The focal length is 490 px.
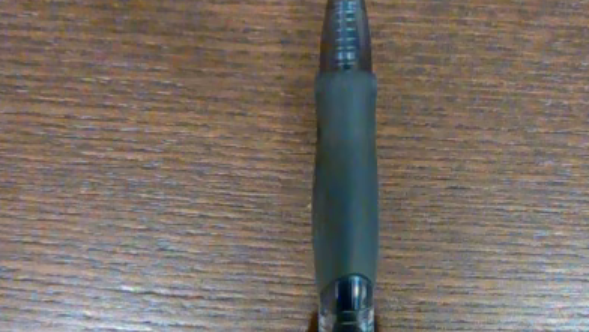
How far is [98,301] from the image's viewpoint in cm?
10.1

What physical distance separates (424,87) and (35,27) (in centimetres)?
7.3

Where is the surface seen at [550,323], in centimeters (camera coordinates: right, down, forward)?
(5.2, 3.2, 9.1)

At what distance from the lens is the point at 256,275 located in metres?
0.097

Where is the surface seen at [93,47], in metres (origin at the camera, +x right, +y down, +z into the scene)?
(-0.037, -0.022, 0.096)

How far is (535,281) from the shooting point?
9.1 cm

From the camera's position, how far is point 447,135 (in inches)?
3.55

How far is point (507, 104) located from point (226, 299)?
0.218 ft

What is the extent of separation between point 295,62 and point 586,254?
68mm

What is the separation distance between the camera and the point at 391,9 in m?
0.089

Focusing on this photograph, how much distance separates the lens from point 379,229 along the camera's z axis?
9.3cm

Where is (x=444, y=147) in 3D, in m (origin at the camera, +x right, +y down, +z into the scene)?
(0.029, -0.003, 0.091)

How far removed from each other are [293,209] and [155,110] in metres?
0.032

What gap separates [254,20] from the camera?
0.303 feet

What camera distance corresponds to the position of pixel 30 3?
97mm

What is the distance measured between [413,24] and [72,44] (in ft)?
0.207

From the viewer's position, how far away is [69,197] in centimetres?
10.0

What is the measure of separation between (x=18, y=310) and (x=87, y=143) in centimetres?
3.7
